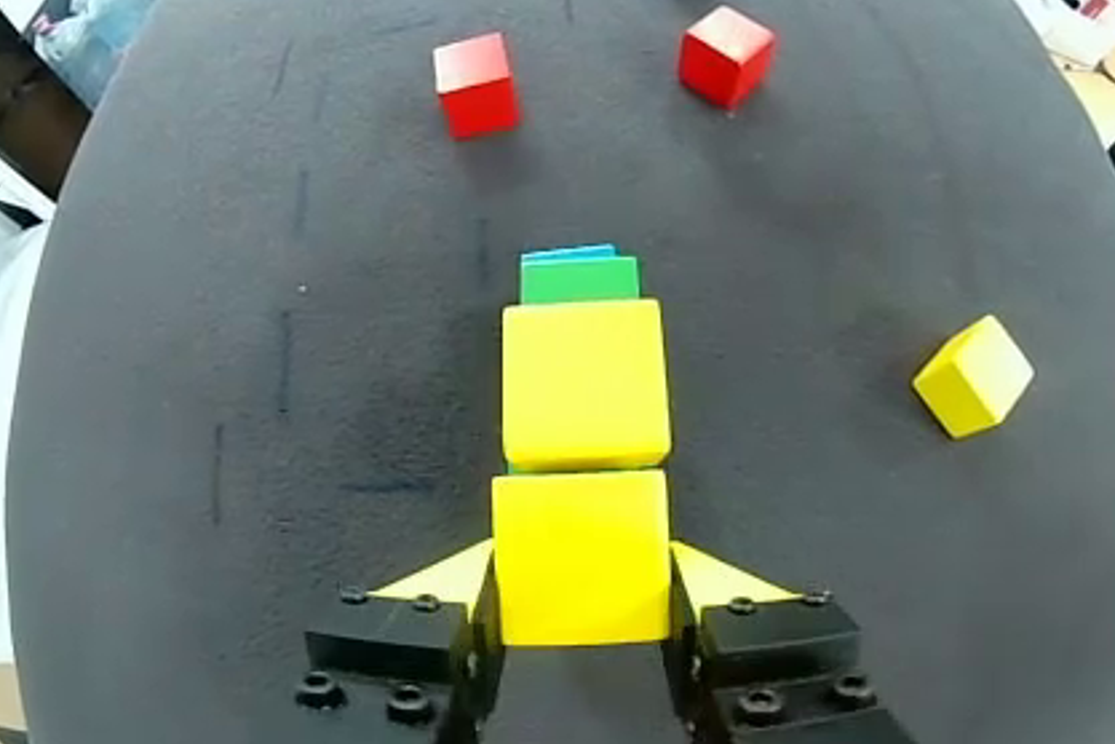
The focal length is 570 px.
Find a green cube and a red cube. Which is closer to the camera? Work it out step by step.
Green cube: pixel (600, 276), depth ≈ 14.4 cm
Red cube: pixel (725, 49), depth ≈ 20.9 cm
Comparison: 14.4 < 20.9
Closer: green cube
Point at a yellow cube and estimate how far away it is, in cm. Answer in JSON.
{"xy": [584, 539], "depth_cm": 10.2}
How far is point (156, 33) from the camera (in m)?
0.294
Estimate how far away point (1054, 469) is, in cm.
17.4
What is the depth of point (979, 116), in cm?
23.6
